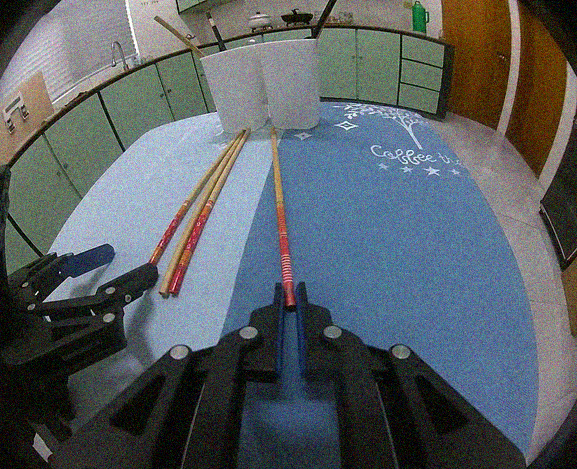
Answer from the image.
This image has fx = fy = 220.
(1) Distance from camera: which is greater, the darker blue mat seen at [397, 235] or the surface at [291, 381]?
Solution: the darker blue mat seen at [397, 235]
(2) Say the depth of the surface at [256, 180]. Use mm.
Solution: approximately 200mm
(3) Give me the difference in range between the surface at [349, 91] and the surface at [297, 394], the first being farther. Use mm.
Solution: approximately 1497mm
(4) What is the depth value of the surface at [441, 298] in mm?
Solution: approximately 110mm
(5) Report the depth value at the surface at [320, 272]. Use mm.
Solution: approximately 134mm
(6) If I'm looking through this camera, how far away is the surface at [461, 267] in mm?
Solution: approximately 120mm
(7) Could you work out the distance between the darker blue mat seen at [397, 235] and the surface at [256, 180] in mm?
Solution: approximately 131mm
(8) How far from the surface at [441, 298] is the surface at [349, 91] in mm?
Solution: approximately 2021mm
